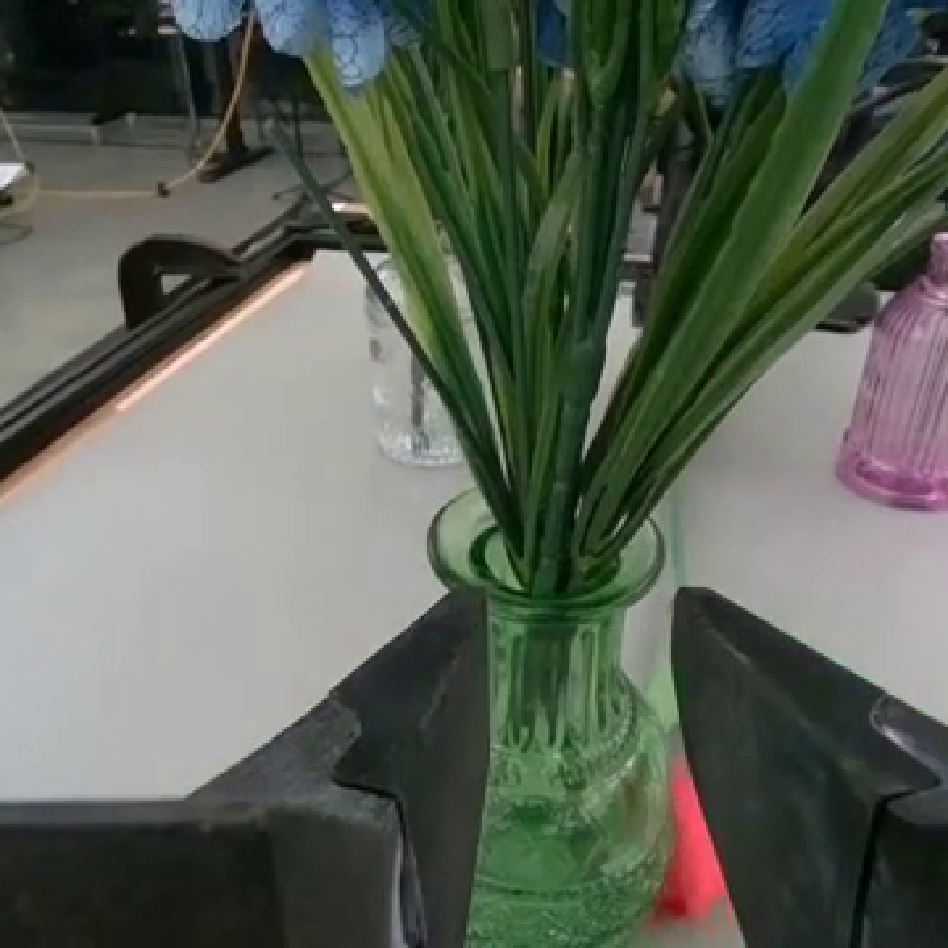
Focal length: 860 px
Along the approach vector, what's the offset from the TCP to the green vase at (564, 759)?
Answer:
6.0 centimetres.
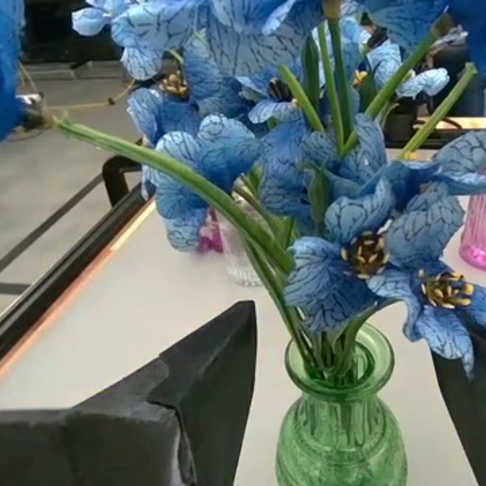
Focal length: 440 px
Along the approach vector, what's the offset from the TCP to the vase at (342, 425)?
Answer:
7.1 centimetres.
